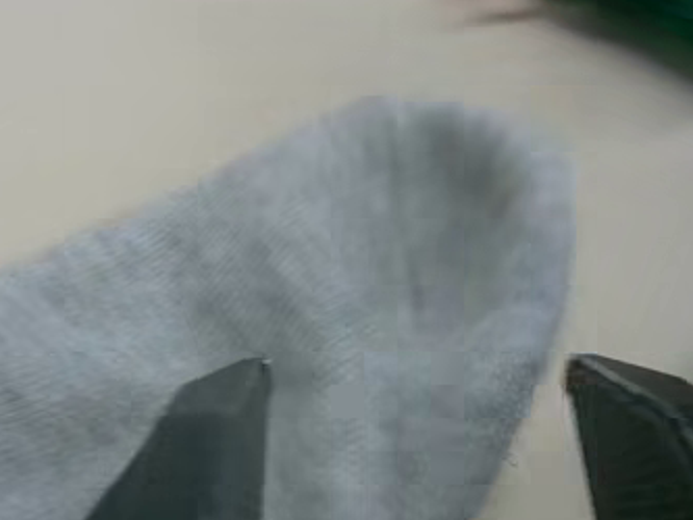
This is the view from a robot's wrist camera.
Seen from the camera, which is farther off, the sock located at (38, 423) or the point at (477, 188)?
the point at (477, 188)

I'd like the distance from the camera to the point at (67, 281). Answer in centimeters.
11.3 centimeters

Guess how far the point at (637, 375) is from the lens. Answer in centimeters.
8.5 centimeters

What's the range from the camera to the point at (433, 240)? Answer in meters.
0.127 meters

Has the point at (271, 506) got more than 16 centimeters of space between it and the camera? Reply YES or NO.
NO

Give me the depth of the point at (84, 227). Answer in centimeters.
13.1 centimeters

